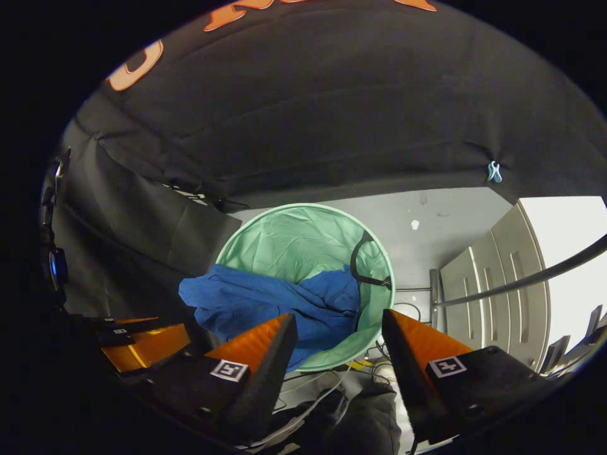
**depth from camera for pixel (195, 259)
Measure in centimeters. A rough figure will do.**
Depth: 97 centimeters.

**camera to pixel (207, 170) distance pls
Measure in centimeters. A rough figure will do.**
I'd say 80 centimeters.

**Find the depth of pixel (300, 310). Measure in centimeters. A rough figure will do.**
About 47 centimeters from the camera.

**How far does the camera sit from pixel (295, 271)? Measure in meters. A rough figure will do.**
It's roughly 0.65 meters from the lens.

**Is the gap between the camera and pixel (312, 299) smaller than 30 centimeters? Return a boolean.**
false

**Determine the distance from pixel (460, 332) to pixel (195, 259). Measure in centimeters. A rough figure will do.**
Somewhere around 120 centimeters.

